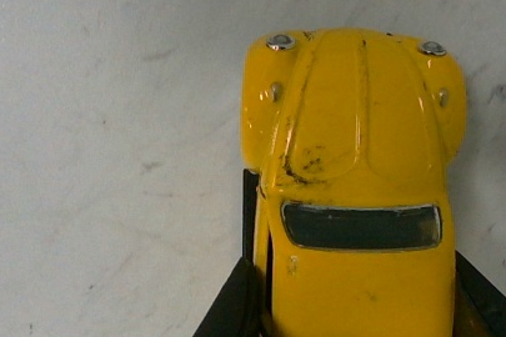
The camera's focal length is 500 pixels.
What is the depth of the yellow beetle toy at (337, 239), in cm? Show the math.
Physical size ≈ 3.5 cm
Edge pixels: (255, 239), (454, 239)
Size in pixels = 454 − 255 = 199 px
Distance from the camera = focal length × physical size ÷ size in pixels = 500 × 3.5 ÷ 199 = 8.8 cm
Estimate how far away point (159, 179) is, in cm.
12.0
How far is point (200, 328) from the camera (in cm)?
7.8
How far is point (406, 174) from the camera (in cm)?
8.9
